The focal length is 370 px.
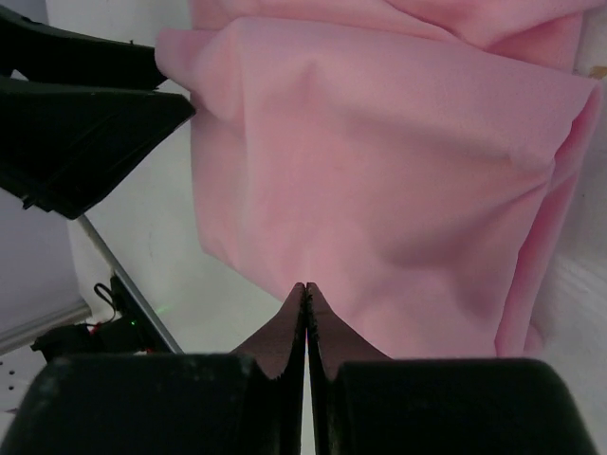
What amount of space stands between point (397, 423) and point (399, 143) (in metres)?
0.13

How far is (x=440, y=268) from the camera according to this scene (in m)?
0.16

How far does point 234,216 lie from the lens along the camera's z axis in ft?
0.79

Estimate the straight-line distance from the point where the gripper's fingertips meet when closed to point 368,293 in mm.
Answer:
45

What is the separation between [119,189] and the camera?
0.49 m

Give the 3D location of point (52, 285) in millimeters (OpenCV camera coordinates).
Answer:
(-566, 115, 808)

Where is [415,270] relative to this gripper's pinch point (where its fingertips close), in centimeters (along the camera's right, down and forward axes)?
(4.7, -0.2, 1.5)

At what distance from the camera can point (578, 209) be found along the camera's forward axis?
144mm

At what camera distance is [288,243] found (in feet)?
0.68

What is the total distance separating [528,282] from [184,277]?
0.37m

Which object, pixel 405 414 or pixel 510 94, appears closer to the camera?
pixel 405 414

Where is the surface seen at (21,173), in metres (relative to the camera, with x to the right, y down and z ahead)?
(-0.132, -0.027, 0.167)

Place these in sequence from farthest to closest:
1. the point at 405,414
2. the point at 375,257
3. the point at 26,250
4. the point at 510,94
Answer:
the point at 26,250 > the point at 375,257 > the point at 510,94 > the point at 405,414

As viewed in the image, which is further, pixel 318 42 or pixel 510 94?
pixel 318 42

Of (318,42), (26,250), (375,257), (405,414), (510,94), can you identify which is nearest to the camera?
(405,414)

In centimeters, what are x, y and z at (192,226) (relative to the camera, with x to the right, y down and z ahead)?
(-12.0, -0.7, 37.6)

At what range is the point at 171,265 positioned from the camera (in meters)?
0.45

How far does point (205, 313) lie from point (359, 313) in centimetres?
28.4

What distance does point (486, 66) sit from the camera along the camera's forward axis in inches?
4.83

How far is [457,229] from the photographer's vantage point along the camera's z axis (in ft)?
0.48

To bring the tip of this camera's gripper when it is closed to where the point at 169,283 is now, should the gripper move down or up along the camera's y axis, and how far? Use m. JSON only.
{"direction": "down", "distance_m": 0.046}

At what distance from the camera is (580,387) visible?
165mm

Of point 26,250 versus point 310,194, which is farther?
point 26,250

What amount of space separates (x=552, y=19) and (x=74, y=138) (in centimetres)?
20.2

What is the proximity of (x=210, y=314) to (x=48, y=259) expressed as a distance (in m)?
0.55

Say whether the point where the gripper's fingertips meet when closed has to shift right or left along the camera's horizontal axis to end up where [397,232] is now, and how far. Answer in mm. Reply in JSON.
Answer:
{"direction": "right", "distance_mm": 39}
